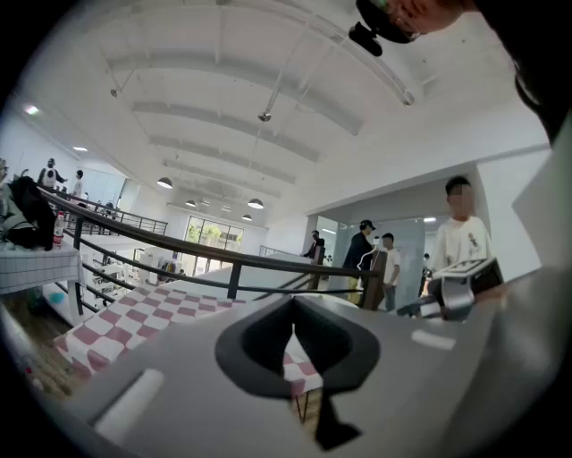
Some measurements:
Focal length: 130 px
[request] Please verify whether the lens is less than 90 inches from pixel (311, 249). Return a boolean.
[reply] False
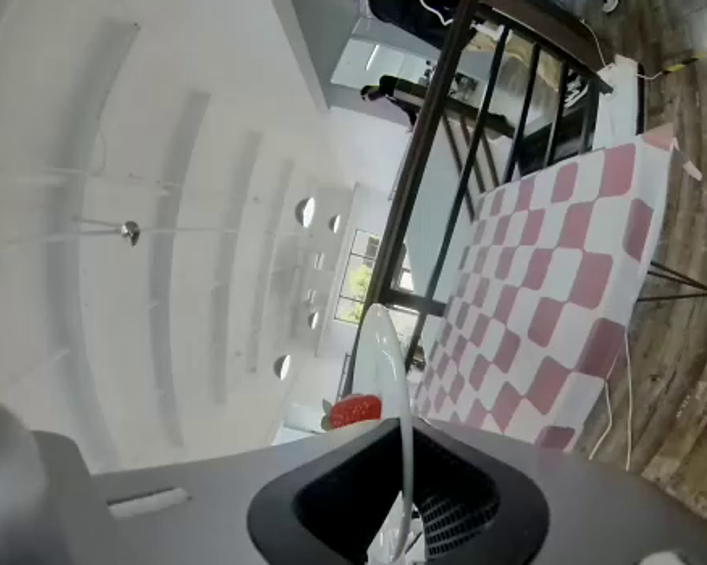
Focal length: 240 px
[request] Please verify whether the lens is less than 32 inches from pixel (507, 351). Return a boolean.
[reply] True
